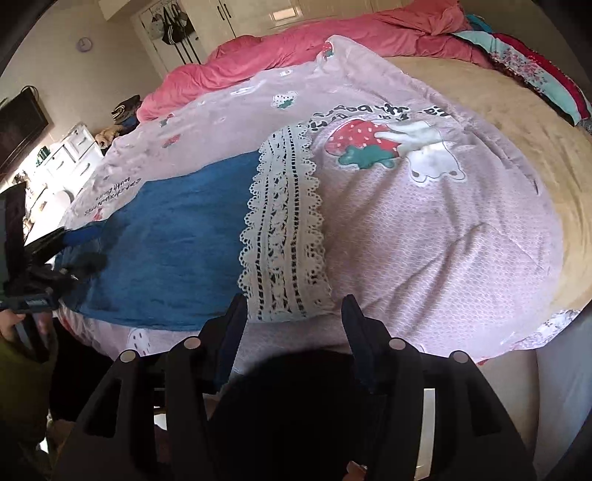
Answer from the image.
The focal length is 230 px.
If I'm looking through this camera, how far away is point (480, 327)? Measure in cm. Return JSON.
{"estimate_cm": 11.2}

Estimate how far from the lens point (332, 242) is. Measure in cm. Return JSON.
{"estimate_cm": 16.3}

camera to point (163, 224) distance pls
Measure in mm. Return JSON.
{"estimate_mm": 244}

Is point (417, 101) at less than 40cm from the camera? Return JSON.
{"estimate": true}

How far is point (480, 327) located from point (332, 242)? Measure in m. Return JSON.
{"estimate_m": 0.131}

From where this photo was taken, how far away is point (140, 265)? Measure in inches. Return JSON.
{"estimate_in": 8.5}

